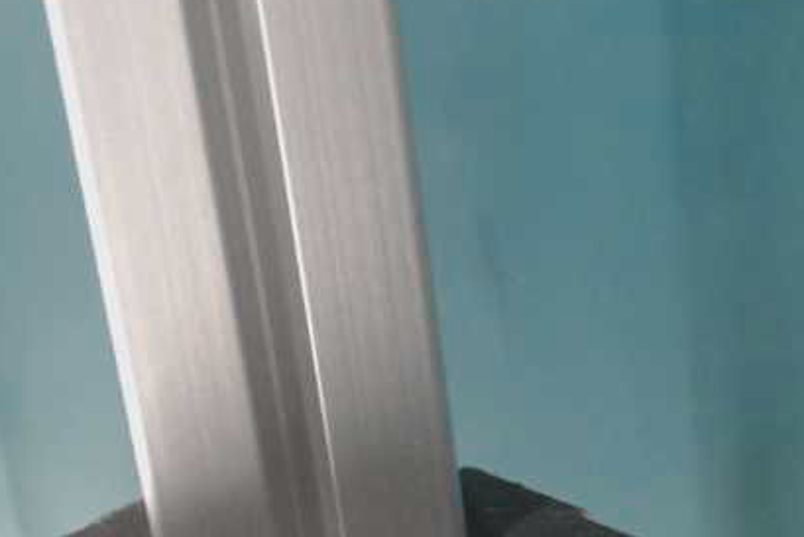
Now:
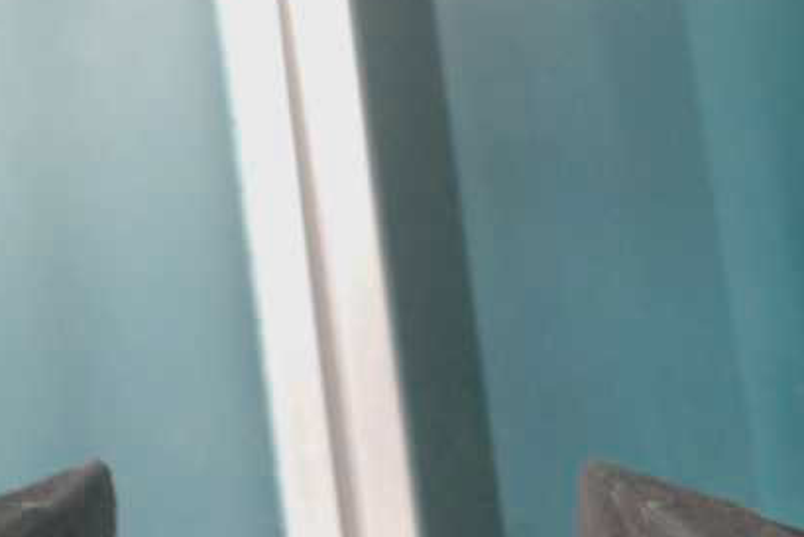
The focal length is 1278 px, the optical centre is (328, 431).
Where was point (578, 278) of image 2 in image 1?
[529, 69]
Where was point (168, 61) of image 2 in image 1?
out of view
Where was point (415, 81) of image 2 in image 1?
out of view
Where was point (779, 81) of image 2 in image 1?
out of view
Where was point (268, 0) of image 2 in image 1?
out of view
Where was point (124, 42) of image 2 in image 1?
out of view
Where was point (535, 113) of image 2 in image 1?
out of view
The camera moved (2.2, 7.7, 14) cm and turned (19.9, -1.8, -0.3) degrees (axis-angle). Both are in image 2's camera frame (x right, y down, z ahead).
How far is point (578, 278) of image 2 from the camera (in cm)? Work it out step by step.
In image 1: (529, 69)
Lens distortion: small
Without the rotation = (529, 69) rotated by (-19.9, 1.8, 0.3) degrees = (564, 523)
Disparity in y = 523 − 278 = 245 px
Pixels from centre = 523 − 431 = 92 px
Depth = (focal length × move down − pixels from centre × move ahead) ÷ disparity = (1278 × 7.7 − 92 × 14) ÷ 245 = (9840.6 − 1288) ÷ 245 = 8552.6 ÷ 245 = 34.9 cm
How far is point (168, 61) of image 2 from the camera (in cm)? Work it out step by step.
In image 1: out of view, so can't triangulate
Depth ≈ 35.5 cm
